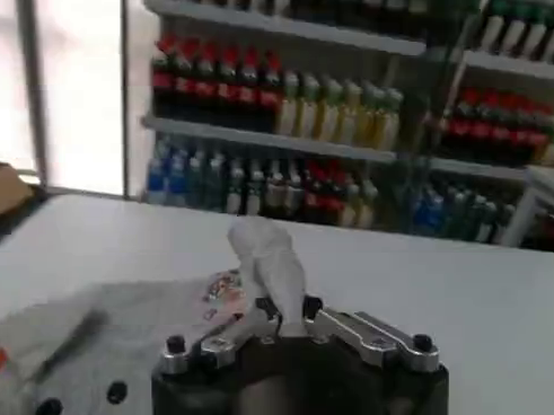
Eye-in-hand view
Between point (376, 102) and point (358, 258), the more distant from the lens is point (376, 102).
The nearer to the camera, of point (287, 102) and point (1, 47), is point (287, 102).
From where the picture was taken, point (394, 273) is about 0.50 m away.
Point (69, 68) sits 1.71 m from the camera.
The scene depth at point (465, 264) is 0.56 m.
